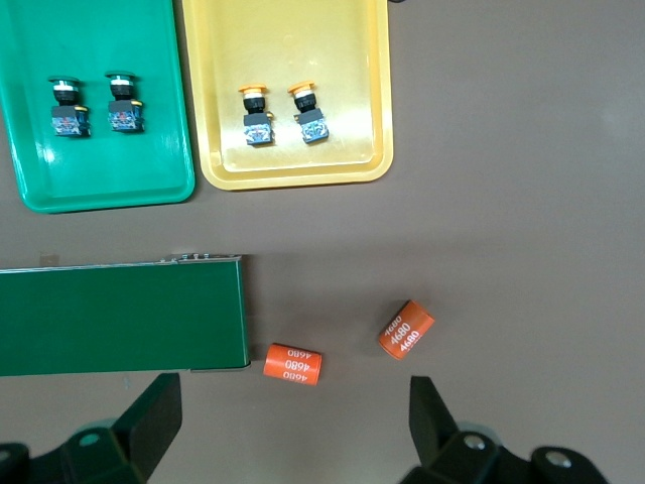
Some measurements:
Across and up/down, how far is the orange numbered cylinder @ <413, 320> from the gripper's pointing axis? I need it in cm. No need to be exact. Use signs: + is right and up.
(+14, -10)
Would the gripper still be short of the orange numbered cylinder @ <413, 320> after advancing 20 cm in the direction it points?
yes
